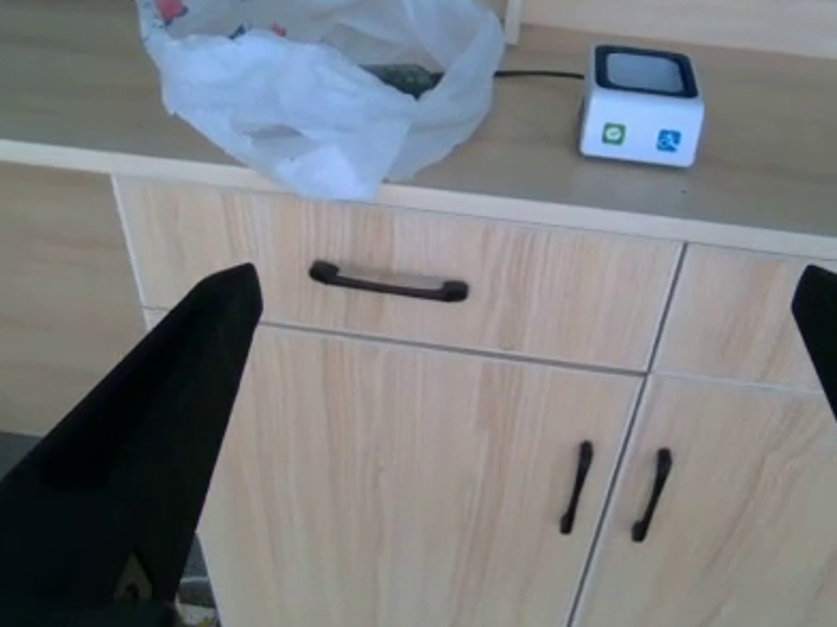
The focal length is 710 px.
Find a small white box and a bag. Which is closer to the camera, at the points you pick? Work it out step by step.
Small white box: pixel (645, 101), depth ≈ 54.9 cm
Bag: pixel (322, 3), depth ≈ 67.1 cm
Comparison: 54.9 < 67.1
Closer: small white box
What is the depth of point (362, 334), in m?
0.598
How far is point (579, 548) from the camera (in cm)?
74.2
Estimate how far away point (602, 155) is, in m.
0.571
